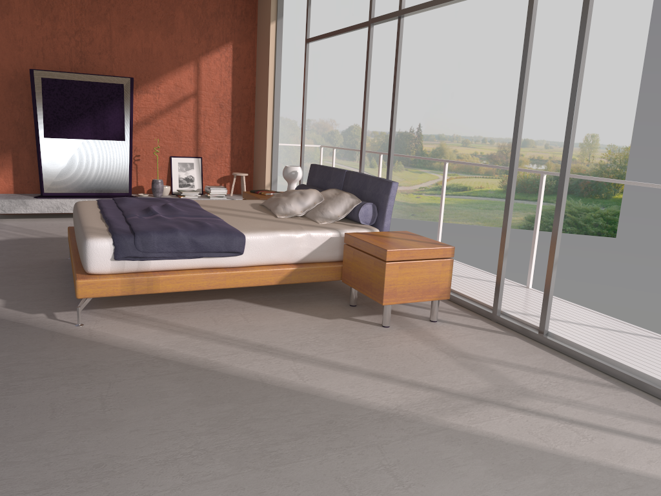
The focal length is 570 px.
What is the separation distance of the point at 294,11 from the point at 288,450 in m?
24.8

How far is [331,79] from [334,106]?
1173 millimetres

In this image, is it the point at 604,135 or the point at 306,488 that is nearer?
the point at 306,488

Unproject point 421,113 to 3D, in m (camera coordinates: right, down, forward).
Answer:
(3.81, -5.65, 24.05)

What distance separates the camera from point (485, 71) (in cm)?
2315

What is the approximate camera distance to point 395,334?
387 centimetres

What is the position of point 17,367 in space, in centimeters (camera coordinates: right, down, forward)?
(-166, 64, 304)

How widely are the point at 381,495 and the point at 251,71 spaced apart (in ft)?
24.5

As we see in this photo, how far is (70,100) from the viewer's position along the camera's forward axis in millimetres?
7235

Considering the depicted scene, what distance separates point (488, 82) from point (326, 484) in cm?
2325

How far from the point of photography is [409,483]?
2224 millimetres

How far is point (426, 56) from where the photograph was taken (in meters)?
23.6

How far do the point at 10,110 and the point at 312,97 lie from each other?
18661 mm

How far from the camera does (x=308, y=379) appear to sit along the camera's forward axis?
3095mm

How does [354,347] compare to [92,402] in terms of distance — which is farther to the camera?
[354,347]

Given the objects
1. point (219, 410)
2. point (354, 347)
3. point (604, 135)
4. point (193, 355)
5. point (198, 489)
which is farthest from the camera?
point (604, 135)

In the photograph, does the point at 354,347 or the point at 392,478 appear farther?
the point at 354,347

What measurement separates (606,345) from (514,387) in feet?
3.01

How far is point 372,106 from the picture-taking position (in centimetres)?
2450

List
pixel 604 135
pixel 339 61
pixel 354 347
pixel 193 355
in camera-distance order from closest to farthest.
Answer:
1. pixel 193 355
2. pixel 354 347
3. pixel 604 135
4. pixel 339 61

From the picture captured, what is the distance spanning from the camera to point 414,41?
77.4ft

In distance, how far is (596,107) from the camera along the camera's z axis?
2240 centimetres

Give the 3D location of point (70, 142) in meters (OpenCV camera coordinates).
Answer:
(-3.32, -1.35, 7.31)
